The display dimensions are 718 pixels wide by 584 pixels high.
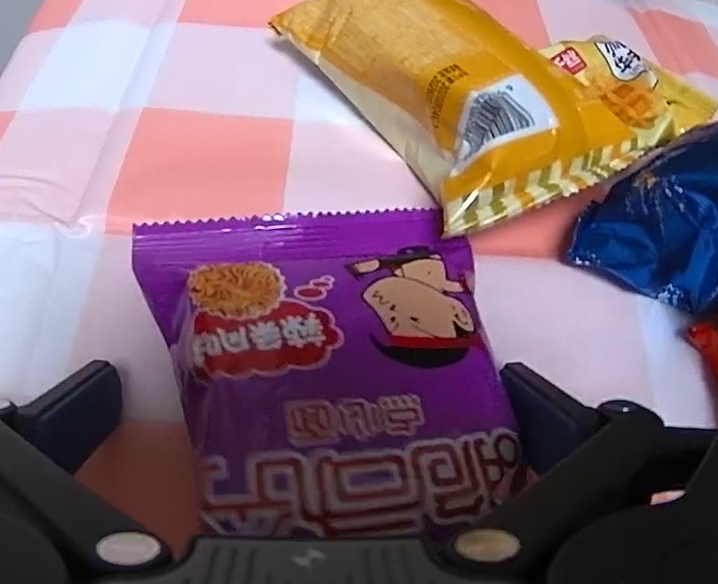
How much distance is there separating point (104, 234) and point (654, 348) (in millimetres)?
170

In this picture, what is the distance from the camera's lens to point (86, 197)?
0.18m

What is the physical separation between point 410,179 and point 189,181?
0.233 feet

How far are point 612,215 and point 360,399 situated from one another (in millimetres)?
95

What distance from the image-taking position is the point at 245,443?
113 mm

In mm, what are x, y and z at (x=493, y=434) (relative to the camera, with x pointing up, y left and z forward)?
(-29, -27, 121)

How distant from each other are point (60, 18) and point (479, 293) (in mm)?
218

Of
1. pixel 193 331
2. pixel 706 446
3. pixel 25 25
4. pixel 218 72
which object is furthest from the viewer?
pixel 25 25

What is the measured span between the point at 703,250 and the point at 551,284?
1.88 inches

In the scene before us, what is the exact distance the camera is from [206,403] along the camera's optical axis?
12.0 centimetres

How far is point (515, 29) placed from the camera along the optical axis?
249 mm

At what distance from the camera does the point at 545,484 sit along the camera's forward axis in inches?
3.09

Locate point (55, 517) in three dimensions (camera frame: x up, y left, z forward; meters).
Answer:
(-0.029, 0.037, 0.066)

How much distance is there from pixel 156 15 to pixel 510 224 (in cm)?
17.3

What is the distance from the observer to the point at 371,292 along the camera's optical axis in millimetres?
143

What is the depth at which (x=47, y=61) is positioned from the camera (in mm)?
216

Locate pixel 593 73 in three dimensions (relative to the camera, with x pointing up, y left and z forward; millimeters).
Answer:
(82, -92, 214)

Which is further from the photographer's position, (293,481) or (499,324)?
(499,324)

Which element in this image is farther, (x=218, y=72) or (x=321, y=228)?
(x=218, y=72)

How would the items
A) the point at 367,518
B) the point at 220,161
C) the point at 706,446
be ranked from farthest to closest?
the point at 220,161
the point at 367,518
the point at 706,446

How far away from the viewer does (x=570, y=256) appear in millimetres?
177

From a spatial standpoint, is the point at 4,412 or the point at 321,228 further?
the point at 321,228

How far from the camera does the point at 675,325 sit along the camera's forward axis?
6.86 inches
